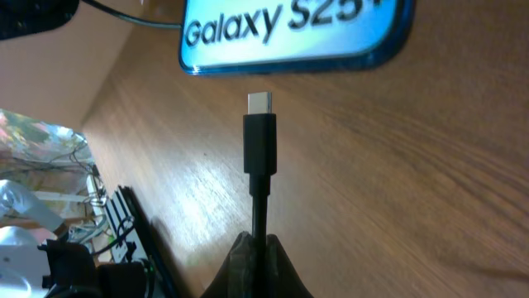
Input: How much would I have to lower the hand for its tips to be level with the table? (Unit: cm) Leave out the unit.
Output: 20.1
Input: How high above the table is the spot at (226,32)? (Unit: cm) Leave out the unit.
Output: 23.5
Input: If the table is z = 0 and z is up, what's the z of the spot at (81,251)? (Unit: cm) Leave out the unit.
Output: 12.2
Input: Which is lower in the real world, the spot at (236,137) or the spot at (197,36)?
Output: spot at (236,137)
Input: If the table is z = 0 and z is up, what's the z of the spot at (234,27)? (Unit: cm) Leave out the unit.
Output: 23.5
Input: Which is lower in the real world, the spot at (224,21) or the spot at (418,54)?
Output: spot at (418,54)
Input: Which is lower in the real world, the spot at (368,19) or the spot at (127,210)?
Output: spot at (127,210)
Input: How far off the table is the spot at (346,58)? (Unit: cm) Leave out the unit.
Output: 23.2
